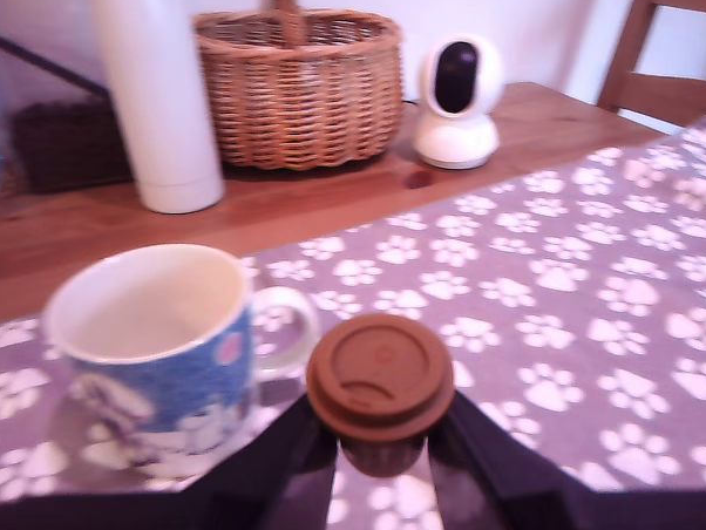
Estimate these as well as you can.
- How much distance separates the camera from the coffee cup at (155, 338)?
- 0.277 meters
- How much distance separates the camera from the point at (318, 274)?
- 0.372 meters
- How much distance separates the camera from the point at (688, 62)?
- 0.878 meters
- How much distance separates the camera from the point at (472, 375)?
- 0.291 meters
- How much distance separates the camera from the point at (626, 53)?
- 0.706 meters
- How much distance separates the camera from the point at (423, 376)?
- 0.107 meters
